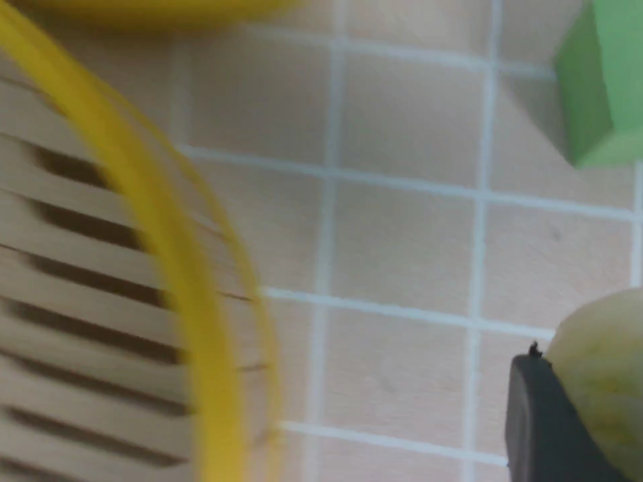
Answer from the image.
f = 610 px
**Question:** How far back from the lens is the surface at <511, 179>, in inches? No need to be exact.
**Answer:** Somewhere near 7 in.

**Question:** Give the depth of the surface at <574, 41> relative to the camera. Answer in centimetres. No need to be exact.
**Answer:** I'd say 15 cm.

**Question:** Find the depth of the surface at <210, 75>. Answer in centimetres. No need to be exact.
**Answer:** It's 18 cm away.

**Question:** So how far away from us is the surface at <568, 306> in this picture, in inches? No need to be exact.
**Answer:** 7 in or so.

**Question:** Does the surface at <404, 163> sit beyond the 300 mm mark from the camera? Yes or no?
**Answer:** no

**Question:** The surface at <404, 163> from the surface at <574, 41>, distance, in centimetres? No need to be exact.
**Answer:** I'd say 5 cm.

